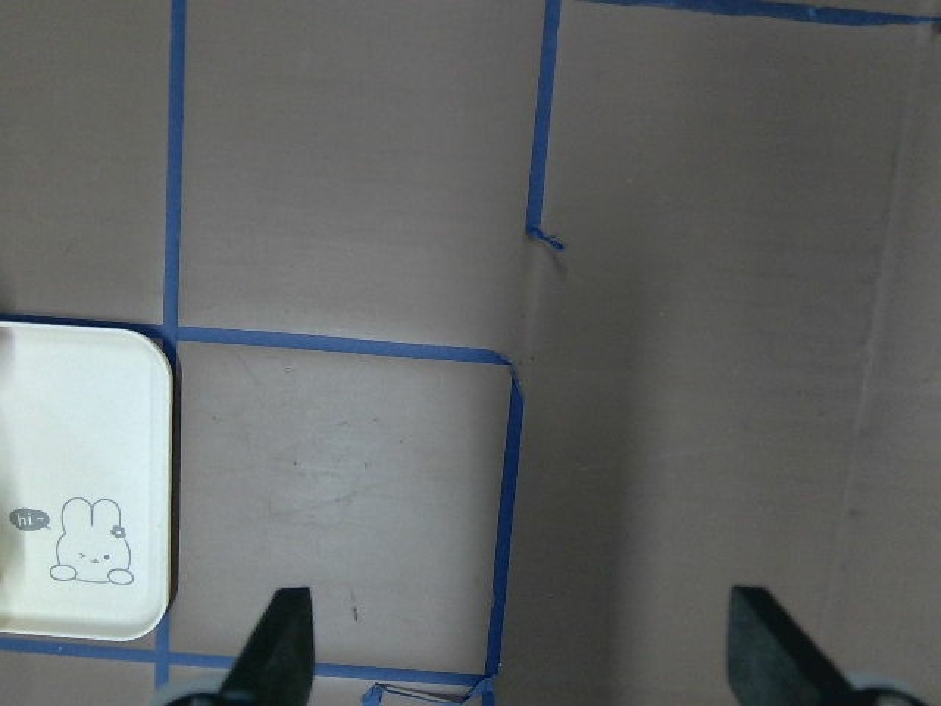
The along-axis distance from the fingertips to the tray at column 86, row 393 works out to 31 cm.
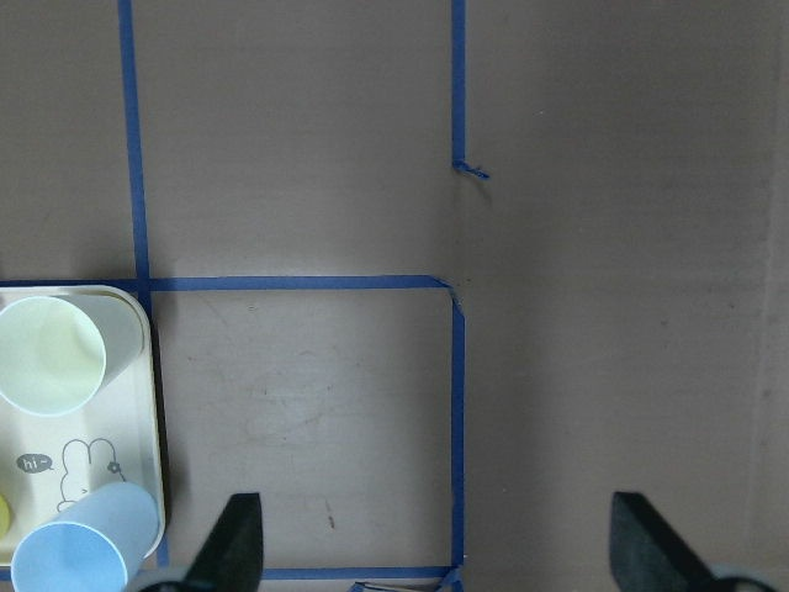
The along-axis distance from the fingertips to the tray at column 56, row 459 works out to 28 cm.
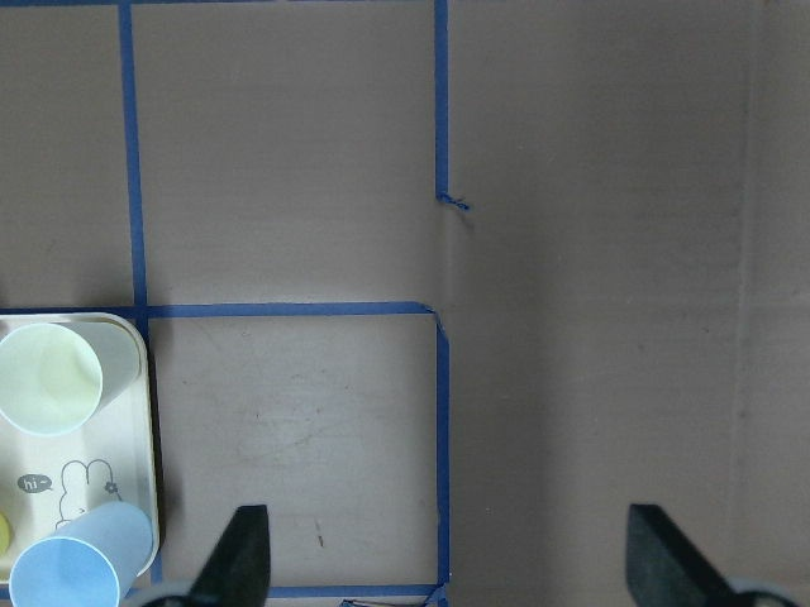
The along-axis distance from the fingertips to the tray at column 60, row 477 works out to 31 cm.
